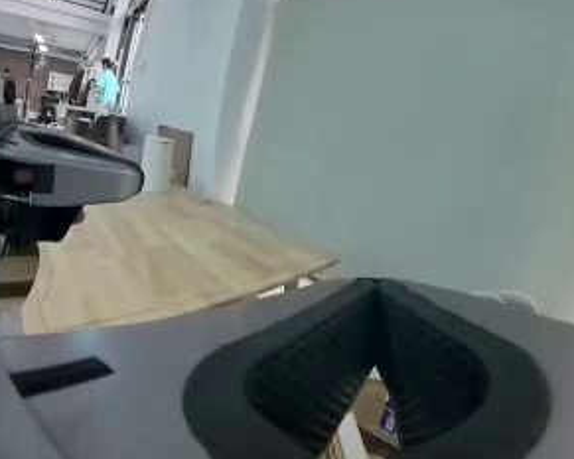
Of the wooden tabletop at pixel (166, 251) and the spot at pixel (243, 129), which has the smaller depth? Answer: the wooden tabletop at pixel (166, 251)
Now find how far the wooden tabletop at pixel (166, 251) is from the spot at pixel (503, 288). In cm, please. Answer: 101.6 cm
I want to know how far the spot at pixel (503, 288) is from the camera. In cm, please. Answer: 82.5 cm
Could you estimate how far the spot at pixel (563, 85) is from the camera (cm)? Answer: 53.7 cm
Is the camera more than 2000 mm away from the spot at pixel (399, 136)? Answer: no
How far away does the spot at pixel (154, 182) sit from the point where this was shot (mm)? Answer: 1450 mm
